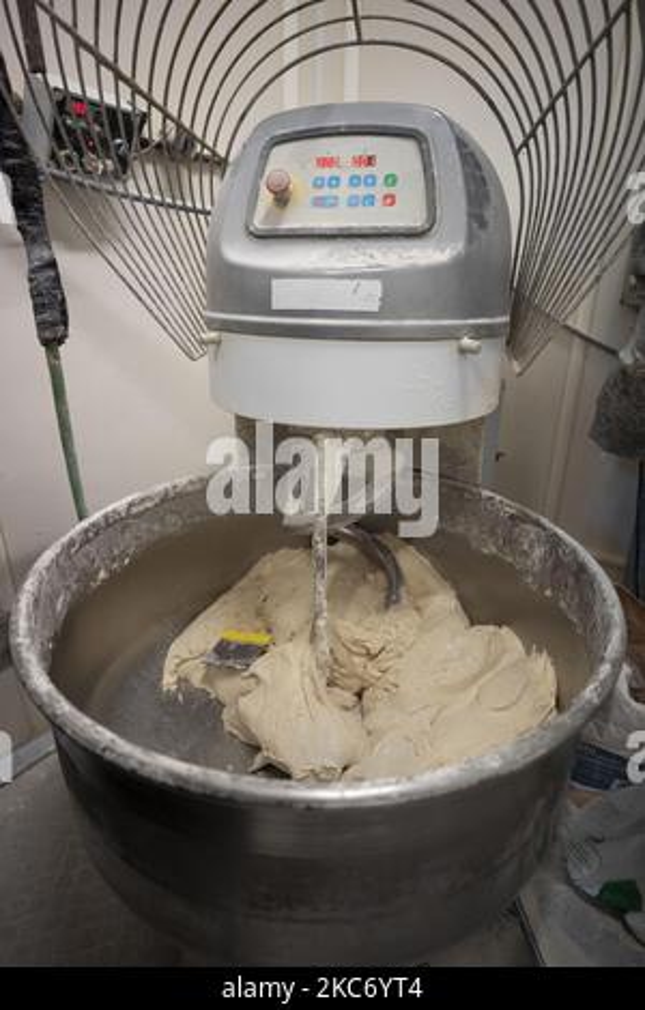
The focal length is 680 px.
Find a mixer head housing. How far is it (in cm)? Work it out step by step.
Pixel: (357, 271)
Endpoints: (345, 426), (375, 104)
Span in pixels = sqrt((375 - 345)^2 + (426 - 104)^2) = 323 px
True span: about 47.3 cm
Depth = focal length * true span / span in pixels = 680 * 47.3 / 323 = 99.6 cm
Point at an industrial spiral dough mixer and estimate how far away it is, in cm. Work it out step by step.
Pixel: (323, 355)
Endpoints: (271, 961), (381, 104)
Span in pixels = sqrt((381 - 271)^2 + (961 - 104)^2) = 864 px
True span: about 125.2 cm
Depth = focal length * true span / span in pixels = 680 * 125.2 / 864 = 98.5 cm
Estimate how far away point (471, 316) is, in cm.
99.7
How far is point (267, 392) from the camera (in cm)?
102.5
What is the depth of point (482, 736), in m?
1.154
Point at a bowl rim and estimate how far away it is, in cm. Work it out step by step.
Pixel: (287, 787)
Endpoints: (16, 667), (592, 714)
Span in pixels = sqrt((592 - 16)^2 + (714 - 667)^2) = 578 px
True span: about 69.8 cm
Depth = focal length * true span / span in pixels = 680 * 69.8 / 578 = 82.1 cm
